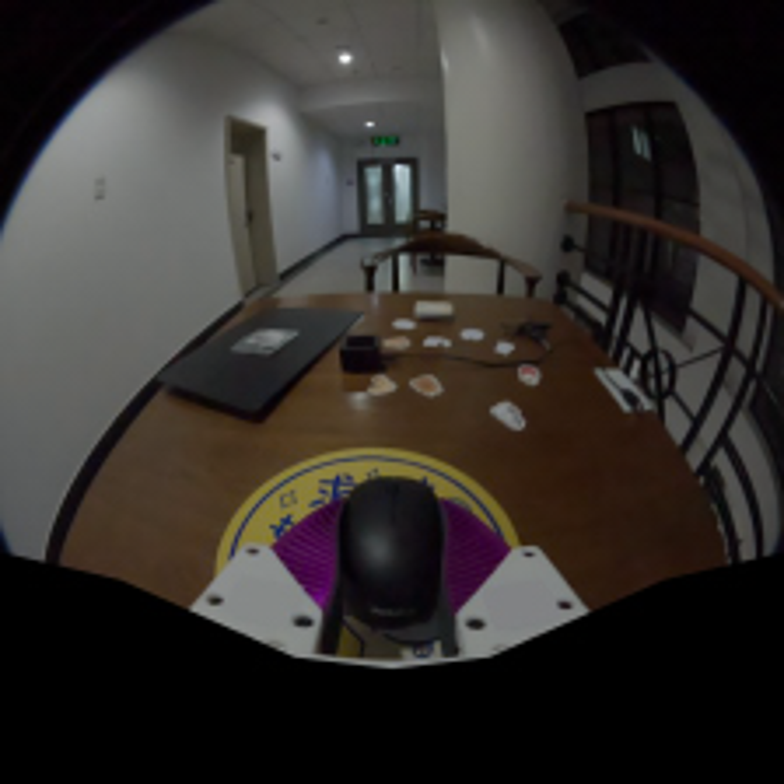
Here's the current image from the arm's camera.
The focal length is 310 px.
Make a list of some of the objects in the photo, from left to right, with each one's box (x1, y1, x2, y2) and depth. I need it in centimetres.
- black laptop: [158, 308, 364, 420], 38.4 cm
- yellow round mouse pad: [217, 448, 518, 574], 22.9 cm
- small black box: [340, 336, 385, 374], 37.7 cm
- wooden chair: [360, 231, 542, 298], 118.4 cm
- paper sticker: [368, 374, 399, 396], 36.2 cm
- paper sticker: [410, 374, 444, 399], 36.0 cm
- white box: [413, 301, 455, 318], 52.1 cm
- white card: [490, 402, 525, 430], 31.4 cm
- white card: [494, 340, 514, 357], 43.8 cm
- paper sticker: [518, 364, 542, 385], 38.1 cm

